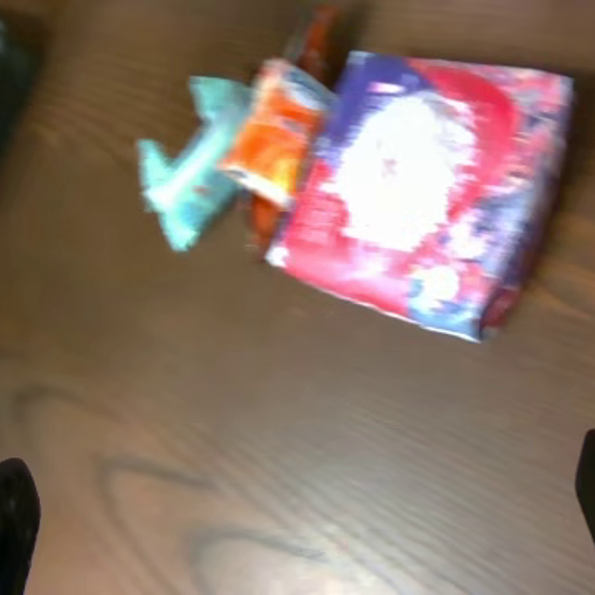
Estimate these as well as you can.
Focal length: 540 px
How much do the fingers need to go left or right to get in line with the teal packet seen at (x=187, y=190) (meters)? left by 0.07
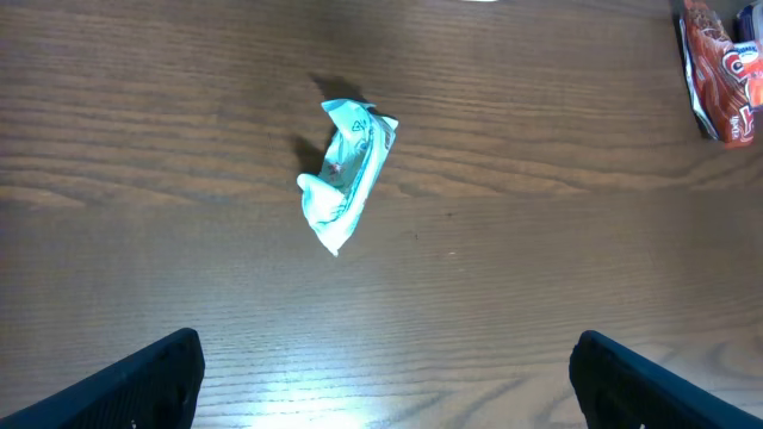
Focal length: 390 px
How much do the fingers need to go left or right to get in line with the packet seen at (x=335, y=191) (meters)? left by 0.04
